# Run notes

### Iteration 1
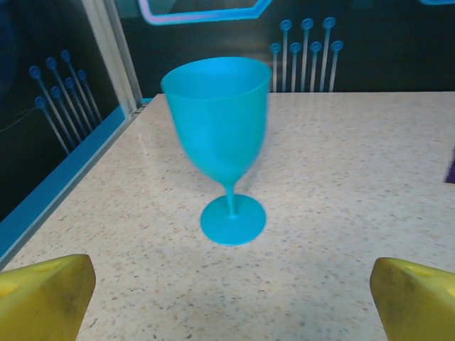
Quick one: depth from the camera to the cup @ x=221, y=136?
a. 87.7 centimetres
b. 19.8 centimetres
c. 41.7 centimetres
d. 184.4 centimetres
b

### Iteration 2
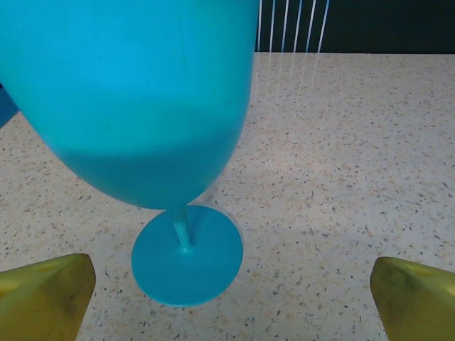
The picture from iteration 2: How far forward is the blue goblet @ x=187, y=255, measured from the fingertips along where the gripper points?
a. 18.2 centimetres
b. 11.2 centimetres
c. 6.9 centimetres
c
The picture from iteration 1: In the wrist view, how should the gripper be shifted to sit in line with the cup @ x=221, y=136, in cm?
left: 0.8 centimetres, up: 0.4 centimetres
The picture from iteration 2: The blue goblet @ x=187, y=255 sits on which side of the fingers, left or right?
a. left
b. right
a
